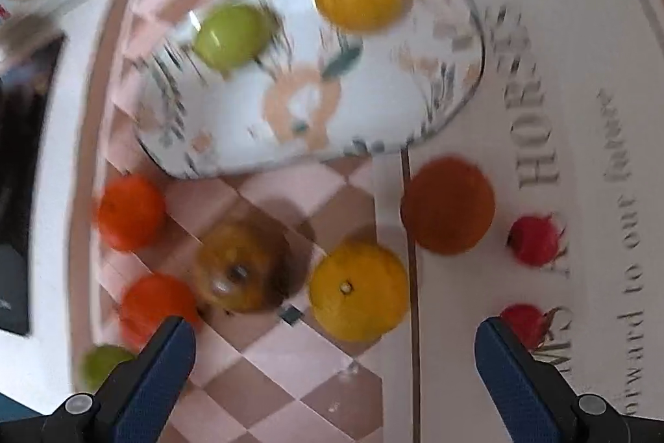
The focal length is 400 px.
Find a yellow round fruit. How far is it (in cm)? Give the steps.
Position in the image: (357, 291)
Endpoints: (320, 326), (399, 257)
Size in the image = √((399 - 320)² + (326 - 257)²) = 105 px
Actual size ≈ 5.8 cm
Depth = focal length × actual size / size in the image = 400 × 5.8 / 105 = 22.1 cm
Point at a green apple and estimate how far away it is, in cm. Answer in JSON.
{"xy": [233, 36], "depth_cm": 26.5}
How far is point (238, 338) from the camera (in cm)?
27.9
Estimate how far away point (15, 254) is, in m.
0.377
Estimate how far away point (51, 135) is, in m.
0.390
